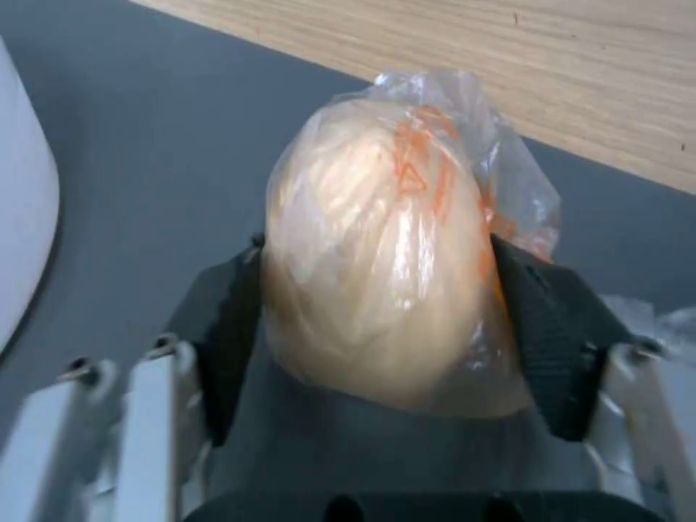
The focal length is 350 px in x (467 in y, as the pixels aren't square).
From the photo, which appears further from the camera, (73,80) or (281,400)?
(73,80)

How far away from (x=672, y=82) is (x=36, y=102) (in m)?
0.340

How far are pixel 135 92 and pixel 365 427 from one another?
0.582 ft

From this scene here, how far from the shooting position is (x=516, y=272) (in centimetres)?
9.8

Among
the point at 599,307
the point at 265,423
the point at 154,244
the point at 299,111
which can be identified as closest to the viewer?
the point at 599,307

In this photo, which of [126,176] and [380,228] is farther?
[126,176]

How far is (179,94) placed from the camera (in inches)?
7.35

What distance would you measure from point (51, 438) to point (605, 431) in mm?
107

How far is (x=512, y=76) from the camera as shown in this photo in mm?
197

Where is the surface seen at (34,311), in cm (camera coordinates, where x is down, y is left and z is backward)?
(1.3, 11.4, -12.7)

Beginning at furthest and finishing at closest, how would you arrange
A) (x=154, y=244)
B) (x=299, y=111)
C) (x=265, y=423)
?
1. (x=299, y=111)
2. (x=154, y=244)
3. (x=265, y=423)

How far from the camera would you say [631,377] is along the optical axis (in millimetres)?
68

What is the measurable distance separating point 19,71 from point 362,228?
0.224m

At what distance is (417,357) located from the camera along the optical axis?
0.091 m

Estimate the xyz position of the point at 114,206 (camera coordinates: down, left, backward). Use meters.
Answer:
(-0.018, 0.100, -0.150)

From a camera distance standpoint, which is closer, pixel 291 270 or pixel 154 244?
pixel 291 270

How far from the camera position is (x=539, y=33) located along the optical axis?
219 mm

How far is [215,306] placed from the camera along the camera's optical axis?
3.43 inches

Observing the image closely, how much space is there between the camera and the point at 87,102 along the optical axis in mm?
183

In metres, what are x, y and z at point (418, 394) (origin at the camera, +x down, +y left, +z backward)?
(0.026, -0.019, -0.096)

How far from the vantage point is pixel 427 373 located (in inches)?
3.67

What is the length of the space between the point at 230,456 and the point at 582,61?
238 millimetres

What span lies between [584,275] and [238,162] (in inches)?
5.86
